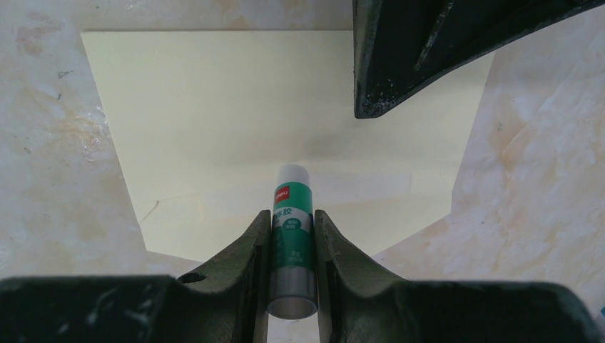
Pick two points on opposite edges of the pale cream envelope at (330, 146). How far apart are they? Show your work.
Physical size ≈ 22.0 cm
Opposite edges: (115, 146), (464, 146)
Size in the image = 464 - 115 = 349 px
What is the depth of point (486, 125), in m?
0.211
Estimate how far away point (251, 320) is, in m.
0.078
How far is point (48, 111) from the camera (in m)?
0.151
